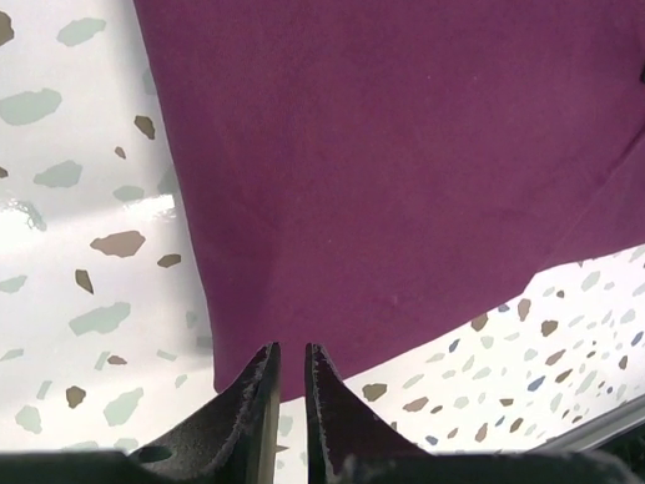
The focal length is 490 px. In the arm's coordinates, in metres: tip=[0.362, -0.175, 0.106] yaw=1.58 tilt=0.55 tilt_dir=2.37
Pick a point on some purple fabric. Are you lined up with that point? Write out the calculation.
Purple fabric: at (401, 140)
Where the gripper would land: (235, 260)
Gap right in the image ≈ 0.073 m
Gap up in the image ≈ 0.046 m
Image right, in the arm's axes = (cos(yaw), sin(yaw)) = (cos(1.58), sin(1.58)) = (-0.009, 1.000)
Image up, in the arm's axes = (-sin(yaw), cos(yaw)) = (-1.000, -0.009)
Move = gap right × image right + gap up × image up = 0.073 × (-0.009, 1.000) + 0.046 × (-1.000, -0.009) = (-0.047, 0.073) m
New position = tip + move = (0.362, -0.175) + (-0.047, 0.073) = (0.315, -0.102) m
Length of the move = √((-0.047)² + 0.073²) = 0.087 m
Lined up (within 0.02 m)? 0.087 ≥ 0.02, so no
